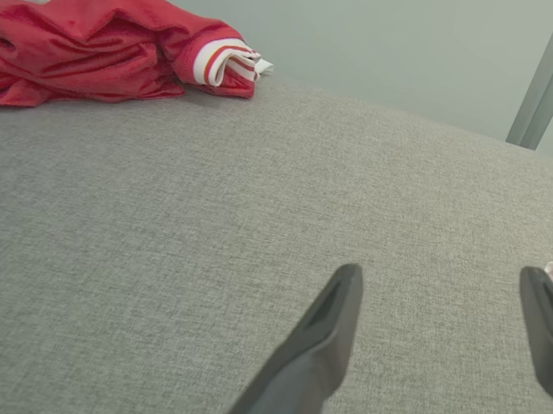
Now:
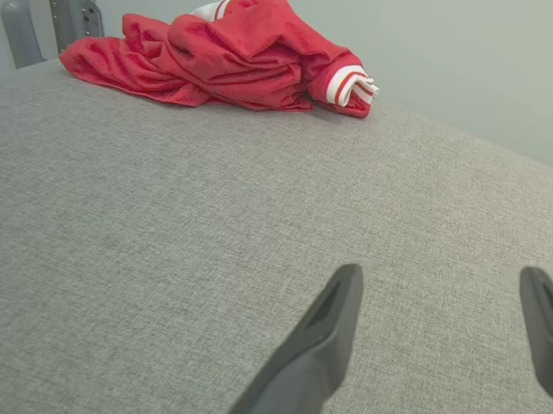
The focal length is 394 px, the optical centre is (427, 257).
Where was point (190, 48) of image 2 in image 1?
[8, 37]
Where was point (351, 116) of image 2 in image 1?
[233, 97]
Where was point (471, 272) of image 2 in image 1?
[371, 259]
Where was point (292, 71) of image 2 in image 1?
[144, 51]
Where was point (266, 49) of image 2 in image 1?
[104, 28]
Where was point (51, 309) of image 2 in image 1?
out of view
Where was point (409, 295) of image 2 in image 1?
[292, 296]
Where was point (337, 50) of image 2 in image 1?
[202, 22]
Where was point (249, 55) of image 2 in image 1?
[84, 37]
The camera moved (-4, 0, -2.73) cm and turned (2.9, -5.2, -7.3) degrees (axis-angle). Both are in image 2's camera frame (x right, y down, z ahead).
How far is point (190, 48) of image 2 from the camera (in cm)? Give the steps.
Same point in image 1: (8, 37)
Lens distortion: too large to triangulate
Depth ≈ 26.3 cm
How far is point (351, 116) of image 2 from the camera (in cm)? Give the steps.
Same point in image 1: (233, 97)
Lens distortion: small
Without the rotation = (233, 97) rotated by (-2.9, 5.2, 7.3) degrees = (298, 105)
Shift in x = 298 - 351 = -53 px
Pixels from centre = 298 - 427 = -129 px
Depth = (focal length · move right - pixels from centre · move ahead) / shift = (394 · (-4) - (-129) · (-2.73)) / (-53) = (-1576 - 352.17) / (-53) = -1928.17 / (-53) = 36.4 cm
